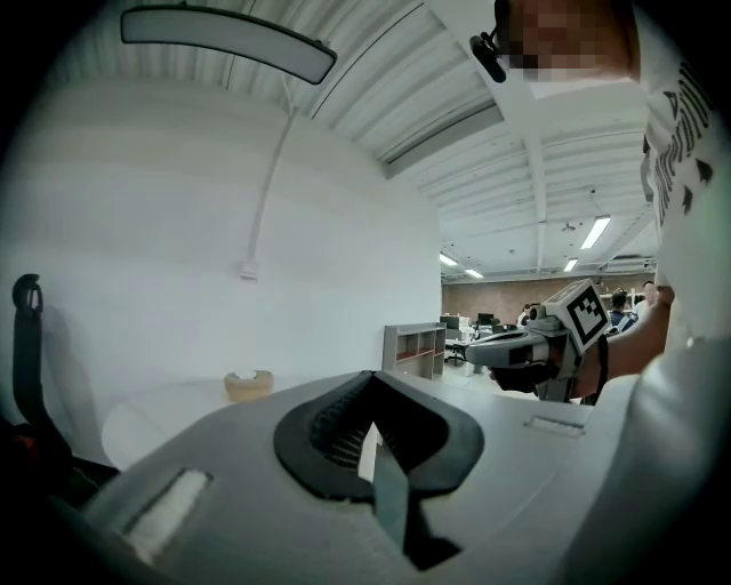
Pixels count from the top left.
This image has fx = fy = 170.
I'm checking: the small box at pixel (248,385) further than 100 cm from the camera?
A. Yes
B. No
=> B
For this photo, is the surface at (280,213) or the surface at (374,211) closer to the camera?
A. the surface at (280,213)
B. the surface at (374,211)
=> A
distance from camera to the surface at (260,330)?
A. 19.4 cm
B. 31.6 cm
C. 51.5 cm
D. 83.9 cm
=> D
The surface at (243,299) is how far from the camera?
A. 79.2 cm
B. 18.8 cm
C. 38.6 cm
=> A
Quick check: how far is the small box at pixel (248,385) from the surface at (260,330)?
A. 3.2 cm
B. 30.8 cm
C. 14.4 cm
D. 6.7 cm
=> B
